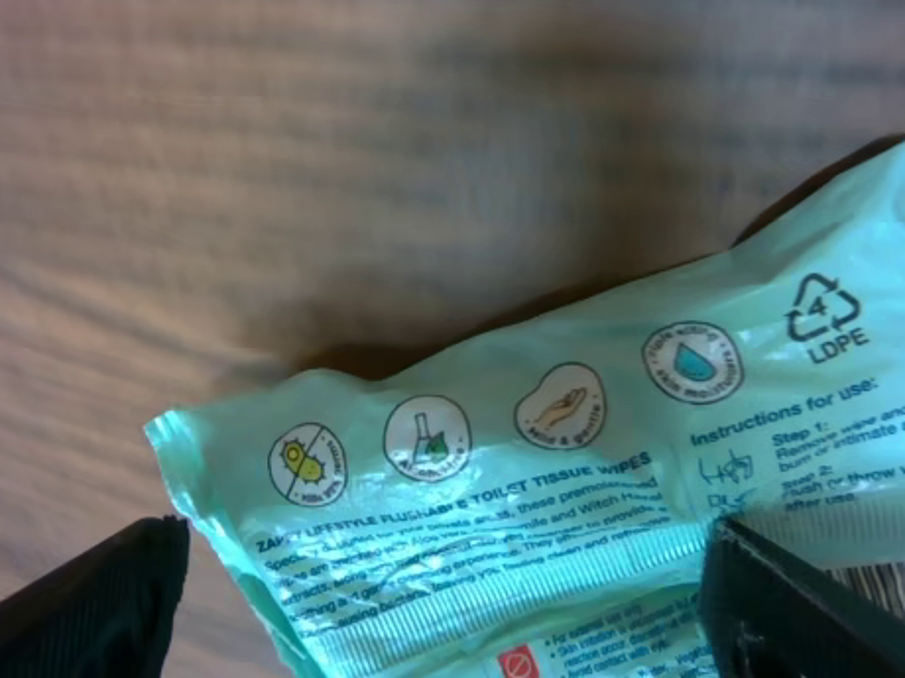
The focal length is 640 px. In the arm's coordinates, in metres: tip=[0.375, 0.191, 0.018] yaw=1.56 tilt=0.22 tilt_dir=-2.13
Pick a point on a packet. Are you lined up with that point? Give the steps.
Packet: pixel (455, 511)
Spot straight below the gripper: (438, 553)
Offset right in the picture ≈ 0.003 m
Offset up in the picture ≈ 0.008 m
Picture right, in the arm's axes = (cos(yaw), sin(yaw)) = (cos(1.56), sin(1.56)) = (0.011, 1.000)
Picture up, in the arm's axes = (-sin(yaw), cos(yaw)) = (-1.000, 0.011)
Move = offset right × picture right + offset up × picture up = 0.003 × (0.011, 1.000) + 0.008 × (-1.000, 0.011) = (-0.008, 0.003) m
New position = tip + move = (0.375, 0.191) + (-0.008, 0.003) = (0.367, 0.194) m
Distance to move = √((-0.008)² + 0.003²) = 0.009 m
Lined up (within 0.02 m)? 0.009 < 0.02, so yes
